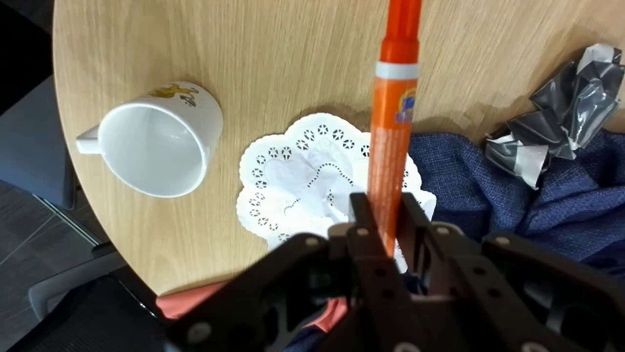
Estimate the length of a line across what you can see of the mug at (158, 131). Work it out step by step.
Physical size: about 11.6 cm
Edge pixels: (123, 182), (192, 83)
Apparent size = sqrt((192 - 123)^2 + (182 - 83)^2) = 121 px
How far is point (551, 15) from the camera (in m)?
0.312
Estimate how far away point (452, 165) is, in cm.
37.8
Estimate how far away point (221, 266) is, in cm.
52.1
